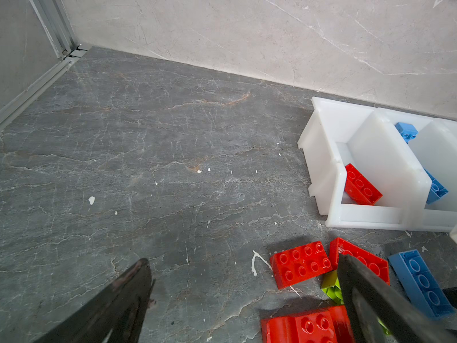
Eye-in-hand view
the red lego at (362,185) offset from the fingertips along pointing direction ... 7 inches
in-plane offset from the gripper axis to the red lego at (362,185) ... right by 7 inches / down by 3 inches
